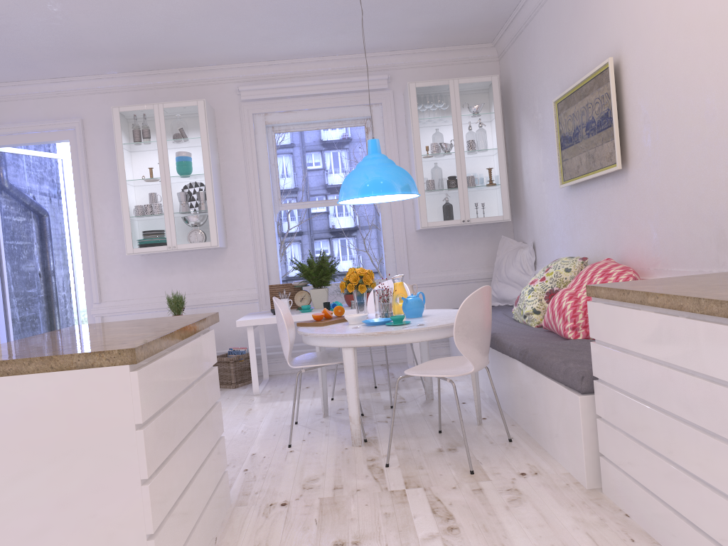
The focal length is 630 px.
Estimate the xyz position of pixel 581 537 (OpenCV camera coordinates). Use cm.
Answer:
(75, 92, 219)

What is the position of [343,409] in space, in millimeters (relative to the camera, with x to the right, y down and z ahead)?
(-144, 940, 4331)

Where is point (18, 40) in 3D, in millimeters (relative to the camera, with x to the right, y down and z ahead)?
(-2654, -1790, 4847)

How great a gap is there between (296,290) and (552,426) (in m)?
3.16

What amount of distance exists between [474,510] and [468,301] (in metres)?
0.93

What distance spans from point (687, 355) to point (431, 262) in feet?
14.0

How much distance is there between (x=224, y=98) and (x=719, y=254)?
456cm

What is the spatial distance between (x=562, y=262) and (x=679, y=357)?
2.32 m

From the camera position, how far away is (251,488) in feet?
9.73

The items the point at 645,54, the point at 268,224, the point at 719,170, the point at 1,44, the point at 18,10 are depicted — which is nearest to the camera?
the point at 719,170

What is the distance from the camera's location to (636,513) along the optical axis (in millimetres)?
2247

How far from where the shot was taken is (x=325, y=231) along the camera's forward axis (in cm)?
935

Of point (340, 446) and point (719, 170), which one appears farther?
point (340, 446)

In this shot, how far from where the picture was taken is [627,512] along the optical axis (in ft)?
7.63

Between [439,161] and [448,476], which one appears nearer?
[448,476]

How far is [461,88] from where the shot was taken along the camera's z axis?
5.63 m

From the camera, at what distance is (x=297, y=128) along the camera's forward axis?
6.11 meters

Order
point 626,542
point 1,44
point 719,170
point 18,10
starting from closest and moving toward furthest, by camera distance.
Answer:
1. point 626,542
2. point 719,170
3. point 18,10
4. point 1,44

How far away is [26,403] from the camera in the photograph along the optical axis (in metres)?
1.74

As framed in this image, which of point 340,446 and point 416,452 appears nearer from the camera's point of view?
point 416,452

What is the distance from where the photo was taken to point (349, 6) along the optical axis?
4778mm

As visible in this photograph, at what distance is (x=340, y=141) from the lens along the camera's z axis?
614cm

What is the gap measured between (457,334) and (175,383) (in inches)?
53.0
